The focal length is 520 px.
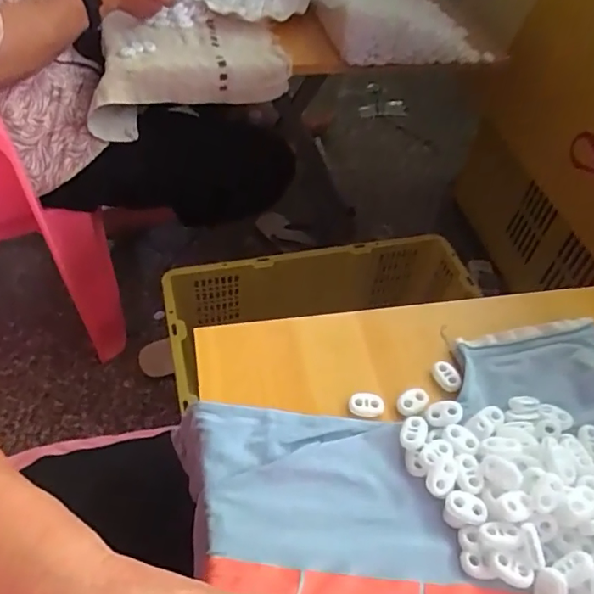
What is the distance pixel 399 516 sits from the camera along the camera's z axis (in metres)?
0.293

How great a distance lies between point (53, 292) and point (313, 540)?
1035 millimetres

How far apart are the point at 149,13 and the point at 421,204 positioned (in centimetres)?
93.9

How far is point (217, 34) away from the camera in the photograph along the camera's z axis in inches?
29.72

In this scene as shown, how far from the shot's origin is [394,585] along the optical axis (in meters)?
0.269

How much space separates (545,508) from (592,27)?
3.265 ft

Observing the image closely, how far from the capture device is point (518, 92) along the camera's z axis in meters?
1.137

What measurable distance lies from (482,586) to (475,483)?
52 mm

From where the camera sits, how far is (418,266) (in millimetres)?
877

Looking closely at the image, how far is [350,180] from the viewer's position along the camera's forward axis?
61.11 inches

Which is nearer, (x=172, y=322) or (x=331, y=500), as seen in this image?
(x=331, y=500)

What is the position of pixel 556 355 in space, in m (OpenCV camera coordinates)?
(0.183, 0.041, 0.366)

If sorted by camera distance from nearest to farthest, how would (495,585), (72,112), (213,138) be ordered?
1. (495,585)
2. (72,112)
3. (213,138)

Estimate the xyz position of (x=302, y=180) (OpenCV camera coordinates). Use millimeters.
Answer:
(12, -254, 1131)

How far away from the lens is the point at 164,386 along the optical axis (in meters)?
0.951

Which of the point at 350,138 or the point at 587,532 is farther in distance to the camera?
the point at 350,138

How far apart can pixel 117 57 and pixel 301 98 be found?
0.431m

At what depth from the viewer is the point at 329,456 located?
309 mm

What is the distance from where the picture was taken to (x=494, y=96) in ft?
3.865

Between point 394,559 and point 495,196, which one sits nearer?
point 394,559

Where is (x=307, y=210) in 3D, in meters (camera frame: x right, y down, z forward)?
(0.024, -0.198, 1.180)

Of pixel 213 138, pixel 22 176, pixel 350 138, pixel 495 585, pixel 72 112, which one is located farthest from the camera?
pixel 350 138

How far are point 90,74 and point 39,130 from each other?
0.139 meters
